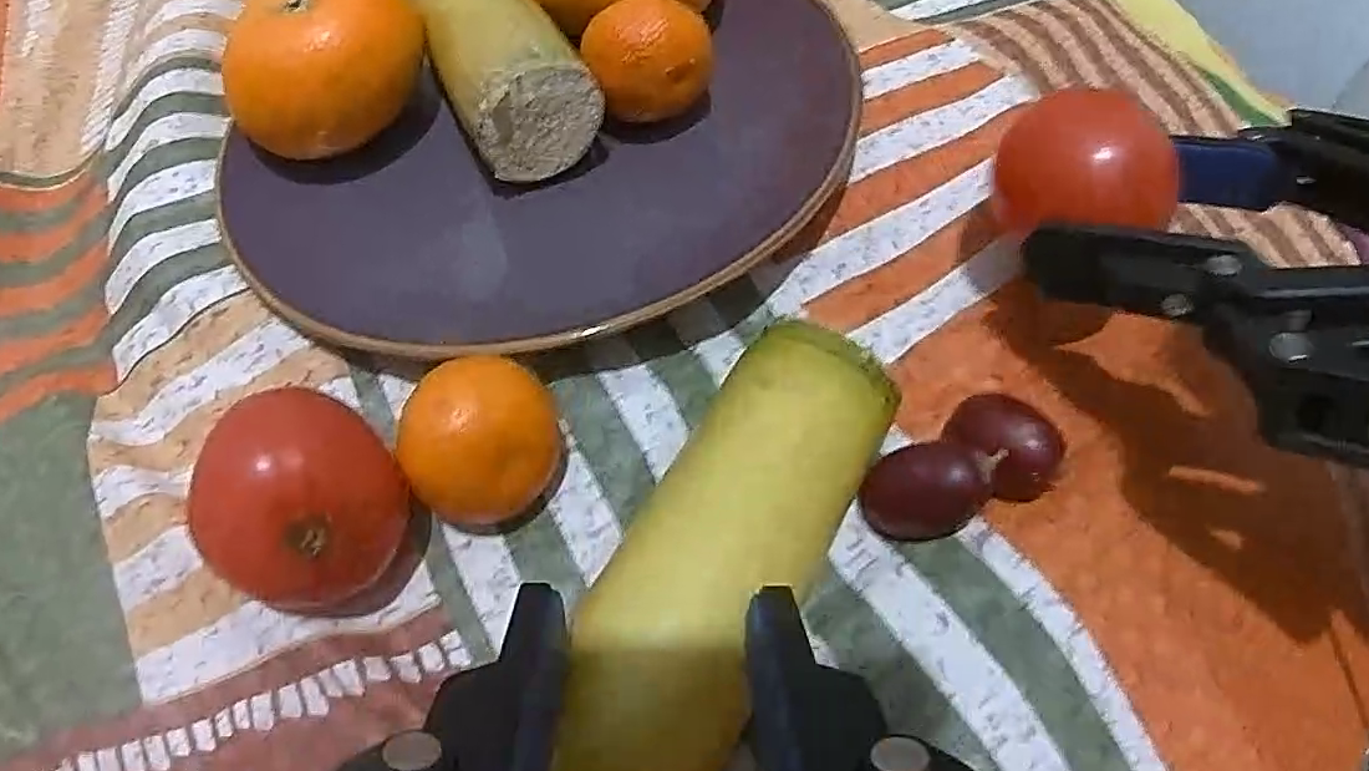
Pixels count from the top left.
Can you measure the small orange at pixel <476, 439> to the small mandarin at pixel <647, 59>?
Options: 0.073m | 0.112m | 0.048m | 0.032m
0.112m
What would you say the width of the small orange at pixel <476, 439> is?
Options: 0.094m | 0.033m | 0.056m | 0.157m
0.033m
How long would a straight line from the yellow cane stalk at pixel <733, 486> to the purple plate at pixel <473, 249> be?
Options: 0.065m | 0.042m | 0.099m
0.099m
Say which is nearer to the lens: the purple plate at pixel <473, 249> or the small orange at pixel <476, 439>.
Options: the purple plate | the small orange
the small orange
